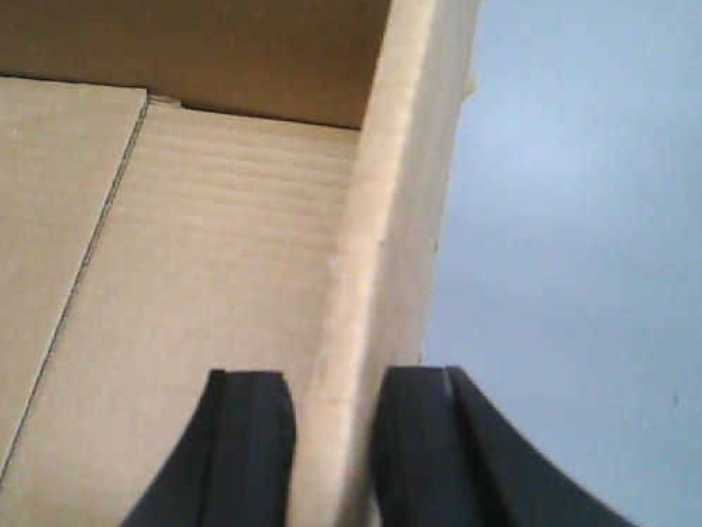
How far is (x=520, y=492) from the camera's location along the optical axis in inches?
3.07

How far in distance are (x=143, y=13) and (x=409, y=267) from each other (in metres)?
0.200

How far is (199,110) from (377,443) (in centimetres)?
27.4

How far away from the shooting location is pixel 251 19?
0.263m

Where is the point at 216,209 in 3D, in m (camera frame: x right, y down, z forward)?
(-0.063, -0.025, 0.322)

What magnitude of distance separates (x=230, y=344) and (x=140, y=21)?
0.141 metres

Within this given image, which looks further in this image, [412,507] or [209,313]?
[209,313]

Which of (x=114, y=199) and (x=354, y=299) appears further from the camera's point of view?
(x=114, y=199)

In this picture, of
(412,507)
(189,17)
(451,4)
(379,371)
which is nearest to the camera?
(412,507)

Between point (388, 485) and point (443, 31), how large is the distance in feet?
0.278

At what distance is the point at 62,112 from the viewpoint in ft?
1.140

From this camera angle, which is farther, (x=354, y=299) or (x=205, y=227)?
(x=205, y=227)

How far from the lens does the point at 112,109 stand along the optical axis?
343 millimetres

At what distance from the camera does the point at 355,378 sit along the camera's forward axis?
0.094 metres

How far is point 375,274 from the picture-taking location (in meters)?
0.102

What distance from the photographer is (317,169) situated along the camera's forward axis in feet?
1.059

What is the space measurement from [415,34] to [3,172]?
0.957 ft

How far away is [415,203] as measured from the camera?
0.129 metres

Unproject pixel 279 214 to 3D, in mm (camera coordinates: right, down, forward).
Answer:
(-33, -23, 320)

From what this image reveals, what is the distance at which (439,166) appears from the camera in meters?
0.169

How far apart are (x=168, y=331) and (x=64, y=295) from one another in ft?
0.178

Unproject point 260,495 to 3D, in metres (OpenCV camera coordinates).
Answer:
(-0.011, 0.027, 0.082)

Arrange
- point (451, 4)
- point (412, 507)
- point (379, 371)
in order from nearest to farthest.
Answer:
point (412, 507) < point (379, 371) < point (451, 4)
